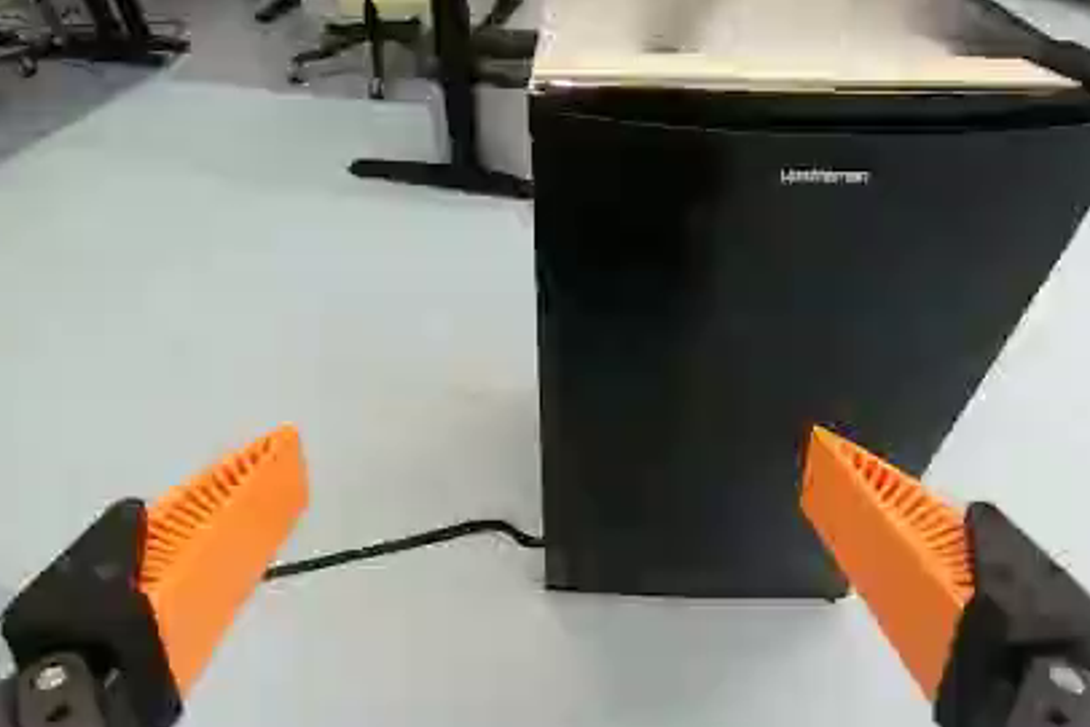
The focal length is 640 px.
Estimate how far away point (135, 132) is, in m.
2.132
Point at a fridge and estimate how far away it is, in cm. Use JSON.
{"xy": [817, 170], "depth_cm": 50.5}
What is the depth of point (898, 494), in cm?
14.7
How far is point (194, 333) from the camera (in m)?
1.343
